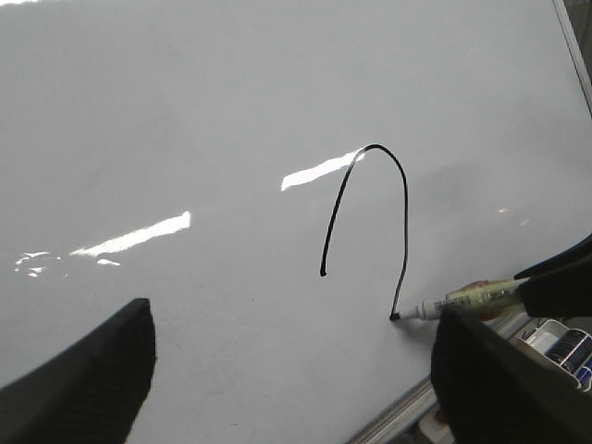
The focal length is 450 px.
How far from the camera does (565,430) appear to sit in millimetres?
66

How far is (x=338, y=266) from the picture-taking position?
0.32 metres

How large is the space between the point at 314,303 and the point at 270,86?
0.15 m

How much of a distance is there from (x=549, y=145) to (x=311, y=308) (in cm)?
35.3

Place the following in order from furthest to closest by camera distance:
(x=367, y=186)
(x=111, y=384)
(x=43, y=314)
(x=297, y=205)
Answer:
(x=367, y=186)
(x=297, y=205)
(x=43, y=314)
(x=111, y=384)

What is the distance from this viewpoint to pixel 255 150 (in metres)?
0.30

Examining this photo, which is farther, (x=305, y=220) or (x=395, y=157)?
(x=395, y=157)

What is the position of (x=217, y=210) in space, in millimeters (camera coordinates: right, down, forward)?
(-48, 4, 277)

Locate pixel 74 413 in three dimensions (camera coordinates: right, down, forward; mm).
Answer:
(-35, 33, 73)

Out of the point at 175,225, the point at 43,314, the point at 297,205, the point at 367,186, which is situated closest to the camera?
the point at 43,314

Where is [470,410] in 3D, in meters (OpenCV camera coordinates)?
(0.035, 0.042, 0.094)

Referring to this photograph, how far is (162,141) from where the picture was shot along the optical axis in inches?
10.45

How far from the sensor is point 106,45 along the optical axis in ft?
0.84

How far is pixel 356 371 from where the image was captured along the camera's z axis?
31.3 centimetres

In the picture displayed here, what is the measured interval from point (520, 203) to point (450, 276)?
131 mm

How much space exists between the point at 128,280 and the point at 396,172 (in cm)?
21.9

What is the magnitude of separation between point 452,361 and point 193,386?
0.19 metres

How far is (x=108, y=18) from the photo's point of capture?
259mm

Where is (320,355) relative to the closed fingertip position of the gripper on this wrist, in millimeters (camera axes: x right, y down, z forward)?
(16, 67, 183)

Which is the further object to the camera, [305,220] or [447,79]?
[447,79]

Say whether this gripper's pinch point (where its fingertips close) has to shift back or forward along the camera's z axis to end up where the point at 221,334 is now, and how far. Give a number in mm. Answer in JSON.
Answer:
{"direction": "forward", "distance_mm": 149}

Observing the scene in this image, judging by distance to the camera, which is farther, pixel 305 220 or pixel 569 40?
pixel 569 40

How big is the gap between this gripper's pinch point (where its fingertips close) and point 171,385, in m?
0.16

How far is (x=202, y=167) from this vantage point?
27.6cm

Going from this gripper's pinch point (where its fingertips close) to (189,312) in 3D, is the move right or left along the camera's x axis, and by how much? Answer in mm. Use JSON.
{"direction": "left", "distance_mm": 60}

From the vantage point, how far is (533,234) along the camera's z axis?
17.87 inches

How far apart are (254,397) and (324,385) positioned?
0.05 meters
